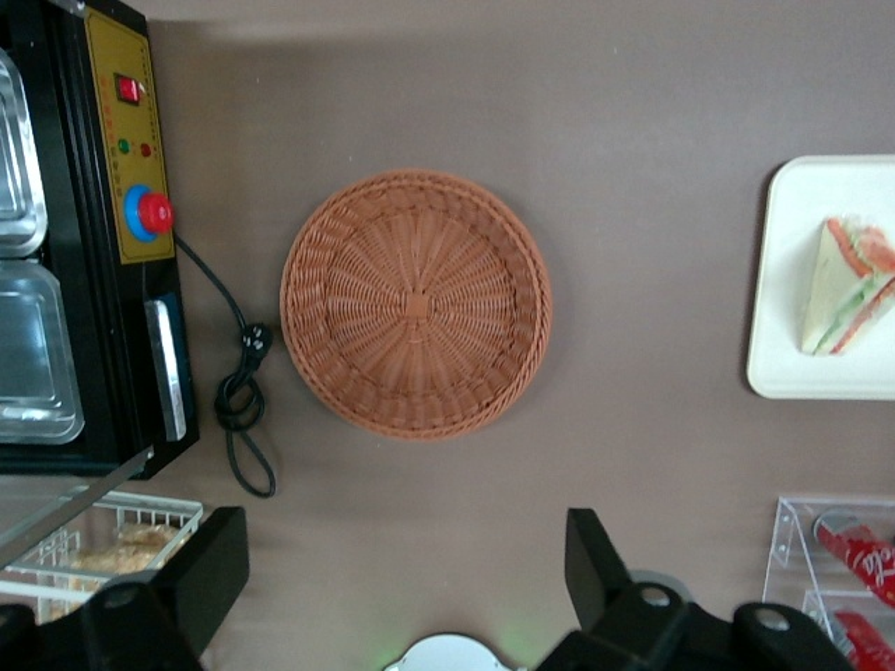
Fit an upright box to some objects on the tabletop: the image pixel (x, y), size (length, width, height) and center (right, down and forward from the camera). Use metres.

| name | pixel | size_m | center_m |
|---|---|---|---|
| round wicker basket | [414, 304] | [0.284, 0.282, 0.059] | [-0.035, -0.030, 0.606] |

